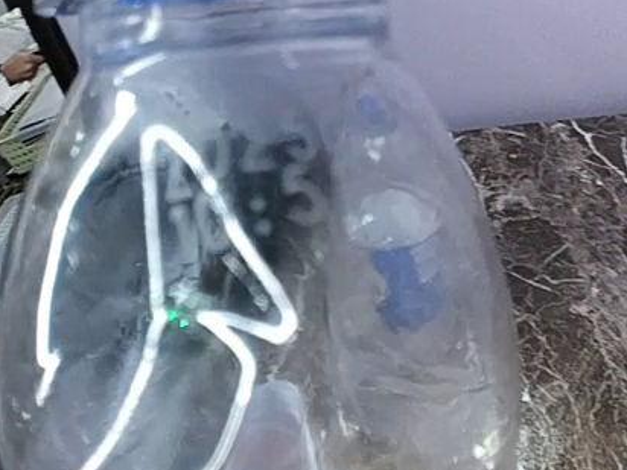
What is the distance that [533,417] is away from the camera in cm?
34.4

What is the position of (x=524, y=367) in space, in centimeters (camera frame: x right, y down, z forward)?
(16.5, 10.1, 37.5)

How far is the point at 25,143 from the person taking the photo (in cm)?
81.1

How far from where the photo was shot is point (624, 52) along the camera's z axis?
553 millimetres

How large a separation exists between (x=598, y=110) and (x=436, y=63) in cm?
23.2

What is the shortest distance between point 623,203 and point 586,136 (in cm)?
12.3

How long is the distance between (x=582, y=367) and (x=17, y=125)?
0.938 metres

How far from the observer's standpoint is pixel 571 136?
0.566 meters

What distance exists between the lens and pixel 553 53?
570 millimetres

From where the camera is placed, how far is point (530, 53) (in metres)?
0.575

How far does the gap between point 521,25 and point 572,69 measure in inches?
3.60

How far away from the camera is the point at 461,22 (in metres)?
0.562

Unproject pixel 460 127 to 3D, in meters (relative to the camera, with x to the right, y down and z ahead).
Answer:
(0.192, -0.140, 0.655)

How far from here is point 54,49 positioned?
0.618m

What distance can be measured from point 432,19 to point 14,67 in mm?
1082

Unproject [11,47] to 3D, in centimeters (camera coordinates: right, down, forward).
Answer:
(-77.9, -49.4, 114.3)

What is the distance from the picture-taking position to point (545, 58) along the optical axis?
575 mm
